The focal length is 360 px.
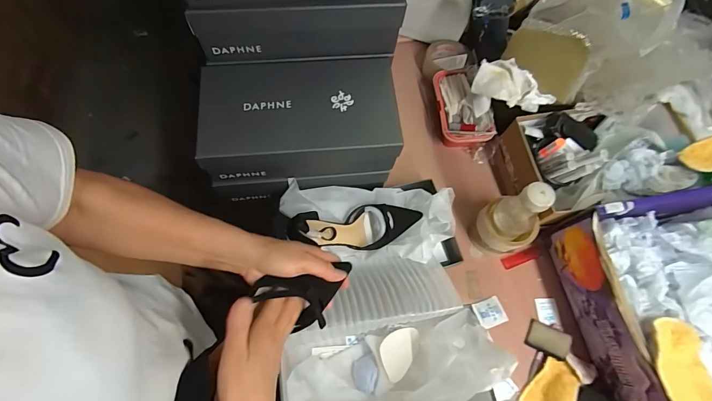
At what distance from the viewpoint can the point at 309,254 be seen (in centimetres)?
42.4

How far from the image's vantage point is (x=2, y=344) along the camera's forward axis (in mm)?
189

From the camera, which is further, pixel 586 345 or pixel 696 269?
pixel 586 345

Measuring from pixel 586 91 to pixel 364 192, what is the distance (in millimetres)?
448

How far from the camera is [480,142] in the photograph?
0.73 m

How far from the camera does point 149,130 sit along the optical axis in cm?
150.1

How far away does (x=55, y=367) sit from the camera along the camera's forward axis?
0.21m

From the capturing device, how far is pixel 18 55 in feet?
4.30

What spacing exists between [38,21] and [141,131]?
560mm

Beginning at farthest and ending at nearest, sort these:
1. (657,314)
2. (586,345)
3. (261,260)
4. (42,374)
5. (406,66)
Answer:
(406,66) → (586,345) → (657,314) → (261,260) → (42,374)

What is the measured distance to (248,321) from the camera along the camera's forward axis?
342 mm

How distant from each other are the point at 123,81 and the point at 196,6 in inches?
52.85

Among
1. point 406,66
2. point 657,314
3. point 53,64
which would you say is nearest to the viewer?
point 657,314

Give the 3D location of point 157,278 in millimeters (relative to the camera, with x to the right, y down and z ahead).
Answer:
(-263, 102, 465)

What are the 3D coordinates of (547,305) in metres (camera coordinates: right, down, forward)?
(0.332, 0.182, 0.645)

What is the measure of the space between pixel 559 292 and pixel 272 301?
520 mm

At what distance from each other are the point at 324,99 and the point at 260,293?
0.983 ft

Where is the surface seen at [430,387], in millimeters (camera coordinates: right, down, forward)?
(104, 265, 519)

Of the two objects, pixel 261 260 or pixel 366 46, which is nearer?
pixel 261 260

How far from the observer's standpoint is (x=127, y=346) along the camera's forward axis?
0.861 feet

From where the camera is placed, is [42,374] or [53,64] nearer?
[42,374]

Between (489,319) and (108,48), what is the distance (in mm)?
1768

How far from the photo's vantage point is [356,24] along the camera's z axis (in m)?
0.50
